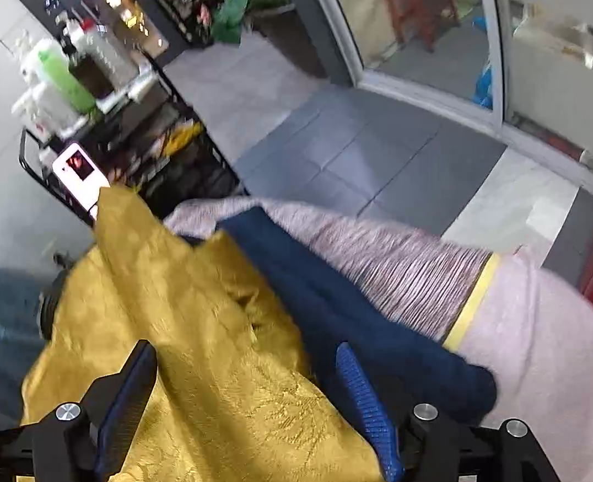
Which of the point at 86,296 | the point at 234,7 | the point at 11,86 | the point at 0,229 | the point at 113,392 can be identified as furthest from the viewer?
the point at 234,7

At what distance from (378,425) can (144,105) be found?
2.374 feet

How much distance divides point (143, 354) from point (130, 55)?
2.451 ft

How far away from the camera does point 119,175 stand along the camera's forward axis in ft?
2.011

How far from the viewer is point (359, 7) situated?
4.934 feet

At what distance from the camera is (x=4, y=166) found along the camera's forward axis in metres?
0.904

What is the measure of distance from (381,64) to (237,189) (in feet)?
4.796

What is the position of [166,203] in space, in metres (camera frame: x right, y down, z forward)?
(-0.303, -0.091, 0.752)

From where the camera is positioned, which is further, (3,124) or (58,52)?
(3,124)

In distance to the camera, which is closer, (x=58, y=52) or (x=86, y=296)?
(x=86, y=296)

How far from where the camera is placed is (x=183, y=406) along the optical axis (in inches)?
3.94

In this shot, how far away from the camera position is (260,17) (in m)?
1.743

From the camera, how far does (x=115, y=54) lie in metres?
0.586

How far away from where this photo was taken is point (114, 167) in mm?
610

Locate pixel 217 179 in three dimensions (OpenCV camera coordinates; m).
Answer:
(-0.197, -0.158, 0.838)

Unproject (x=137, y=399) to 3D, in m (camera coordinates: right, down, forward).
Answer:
(-0.045, 0.046, 0.082)

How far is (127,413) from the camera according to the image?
74 mm

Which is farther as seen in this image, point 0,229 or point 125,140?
point 0,229

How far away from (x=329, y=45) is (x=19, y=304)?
1907 millimetres

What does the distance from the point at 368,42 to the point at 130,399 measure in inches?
80.66

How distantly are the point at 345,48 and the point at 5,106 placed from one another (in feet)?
5.409

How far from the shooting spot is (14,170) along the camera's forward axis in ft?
3.086

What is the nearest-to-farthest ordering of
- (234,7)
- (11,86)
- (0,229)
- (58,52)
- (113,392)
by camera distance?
(113,392) → (58,52) → (11,86) → (0,229) → (234,7)
